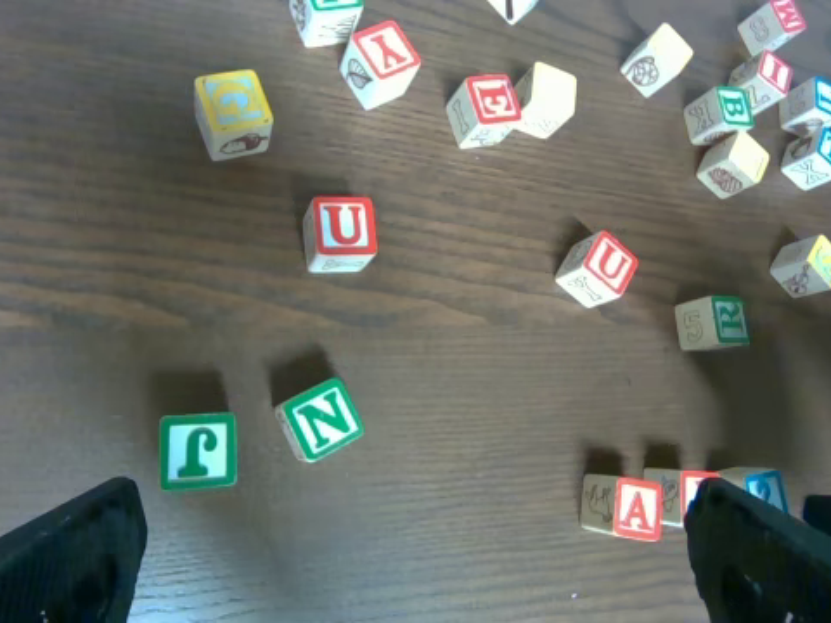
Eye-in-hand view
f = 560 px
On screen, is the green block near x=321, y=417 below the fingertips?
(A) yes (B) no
(B)

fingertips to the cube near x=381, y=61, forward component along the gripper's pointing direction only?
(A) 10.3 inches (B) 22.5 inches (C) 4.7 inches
(A)

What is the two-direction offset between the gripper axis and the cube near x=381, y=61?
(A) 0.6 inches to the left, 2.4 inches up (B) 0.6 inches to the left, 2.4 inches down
(A)

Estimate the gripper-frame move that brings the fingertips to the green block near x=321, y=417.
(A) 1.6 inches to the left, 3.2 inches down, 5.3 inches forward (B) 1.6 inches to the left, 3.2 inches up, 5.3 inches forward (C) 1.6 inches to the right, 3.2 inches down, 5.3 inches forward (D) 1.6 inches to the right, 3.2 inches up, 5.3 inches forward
(A)

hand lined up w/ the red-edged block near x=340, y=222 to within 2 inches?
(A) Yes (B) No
(A)

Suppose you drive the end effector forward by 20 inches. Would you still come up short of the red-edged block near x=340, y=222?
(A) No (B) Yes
(A)

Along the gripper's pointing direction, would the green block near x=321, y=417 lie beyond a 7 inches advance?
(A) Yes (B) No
(B)

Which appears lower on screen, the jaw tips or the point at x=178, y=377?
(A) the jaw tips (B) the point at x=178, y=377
(A)

